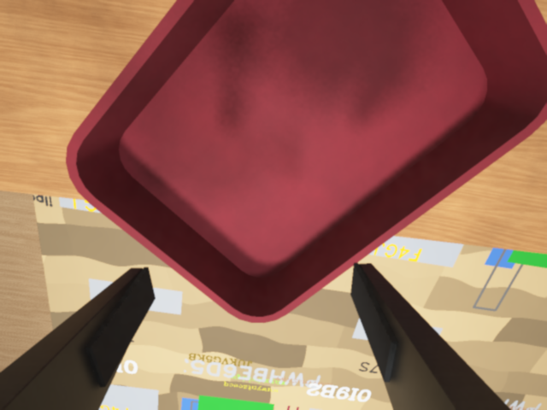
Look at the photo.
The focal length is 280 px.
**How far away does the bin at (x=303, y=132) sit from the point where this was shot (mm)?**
The bin at (x=303, y=132) is at a depth of 219 millimetres.

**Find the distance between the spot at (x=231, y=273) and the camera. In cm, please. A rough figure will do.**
From the lens, the spot at (x=231, y=273) is about 25 centimetres away.

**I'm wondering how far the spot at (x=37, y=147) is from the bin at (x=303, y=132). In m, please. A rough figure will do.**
The distance from the bin at (x=303, y=132) to the spot at (x=37, y=147) is 0.22 metres.

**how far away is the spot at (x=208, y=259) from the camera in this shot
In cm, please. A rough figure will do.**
The camera is separated from the spot at (x=208, y=259) by 24 centimetres.

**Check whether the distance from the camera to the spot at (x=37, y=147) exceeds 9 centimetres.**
yes

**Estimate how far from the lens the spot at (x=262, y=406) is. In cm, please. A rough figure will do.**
The spot at (x=262, y=406) has a depth from the camera of 34 centimetres.

